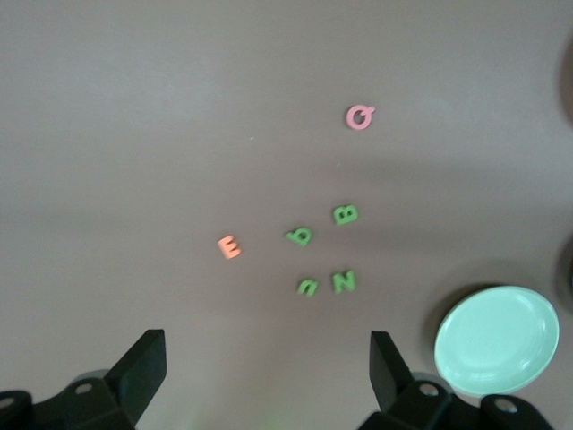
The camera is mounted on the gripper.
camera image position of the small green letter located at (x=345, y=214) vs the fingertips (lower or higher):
Higher
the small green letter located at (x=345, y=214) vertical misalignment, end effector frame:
Up: 0.038 m
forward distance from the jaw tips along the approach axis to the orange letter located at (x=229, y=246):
0.351 m
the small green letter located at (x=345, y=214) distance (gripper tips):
0.362 m
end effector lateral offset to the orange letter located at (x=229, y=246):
Left: 0.079 m
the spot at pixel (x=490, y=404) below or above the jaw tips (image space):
Below
